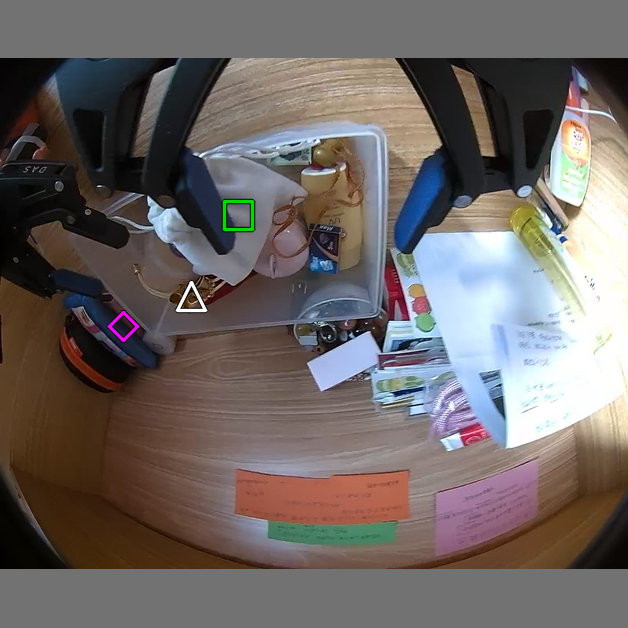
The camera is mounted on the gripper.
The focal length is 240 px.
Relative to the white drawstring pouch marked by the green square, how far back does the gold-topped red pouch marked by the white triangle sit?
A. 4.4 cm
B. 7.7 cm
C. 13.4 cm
B
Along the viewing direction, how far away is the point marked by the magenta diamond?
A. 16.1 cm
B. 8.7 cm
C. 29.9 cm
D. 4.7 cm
C
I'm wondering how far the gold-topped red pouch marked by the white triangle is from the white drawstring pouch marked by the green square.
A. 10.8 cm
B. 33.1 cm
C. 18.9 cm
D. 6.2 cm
A
